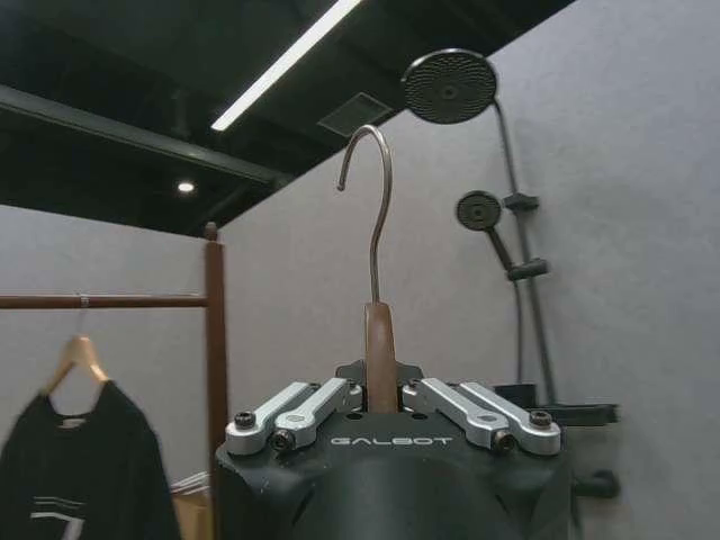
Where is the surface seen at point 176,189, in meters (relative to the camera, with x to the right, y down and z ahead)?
(-2.065, -0.962, 5.070)

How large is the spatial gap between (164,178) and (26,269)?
344.0cm

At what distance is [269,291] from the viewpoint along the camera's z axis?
7.302 feet

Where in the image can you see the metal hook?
(388, 180)

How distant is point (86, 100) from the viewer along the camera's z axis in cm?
445.5

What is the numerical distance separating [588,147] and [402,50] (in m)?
3.32

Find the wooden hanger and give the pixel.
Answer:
(378, 354)

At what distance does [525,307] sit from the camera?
119.4 centimetres

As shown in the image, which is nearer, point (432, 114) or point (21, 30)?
point (432, 114)

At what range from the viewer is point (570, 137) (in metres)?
1.16

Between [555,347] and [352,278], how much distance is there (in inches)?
32.60

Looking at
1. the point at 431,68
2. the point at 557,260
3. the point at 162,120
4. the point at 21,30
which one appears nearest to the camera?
the point at 431,68

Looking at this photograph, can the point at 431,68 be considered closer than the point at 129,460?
No

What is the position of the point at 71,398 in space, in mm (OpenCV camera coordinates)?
(-938, 418, 1445)

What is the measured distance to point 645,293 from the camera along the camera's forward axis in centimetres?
99.3

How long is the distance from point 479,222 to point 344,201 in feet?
2.66

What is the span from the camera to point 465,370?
52.07 inches

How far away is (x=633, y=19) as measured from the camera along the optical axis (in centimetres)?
107.2

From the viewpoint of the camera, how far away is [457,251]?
139.0cm
